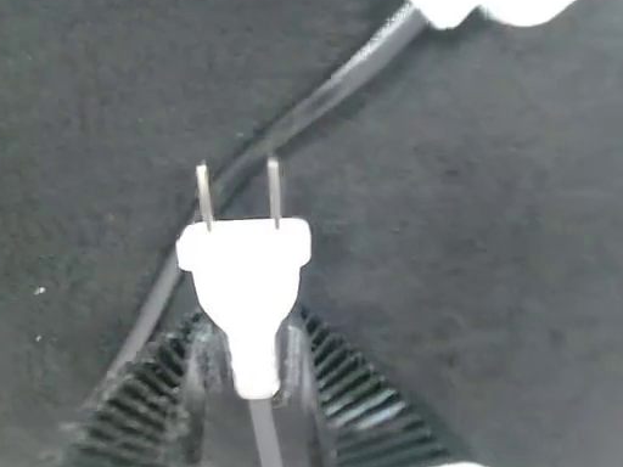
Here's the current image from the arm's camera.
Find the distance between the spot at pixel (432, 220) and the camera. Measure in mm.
approximately 127 mm
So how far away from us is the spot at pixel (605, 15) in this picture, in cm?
approximately 10.8 cm
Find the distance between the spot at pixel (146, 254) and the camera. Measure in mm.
approximately 131 mm
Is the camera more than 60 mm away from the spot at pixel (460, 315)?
yes
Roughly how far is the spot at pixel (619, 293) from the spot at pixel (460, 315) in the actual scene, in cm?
approximately 3.7 cm
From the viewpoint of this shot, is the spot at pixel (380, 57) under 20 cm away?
yes
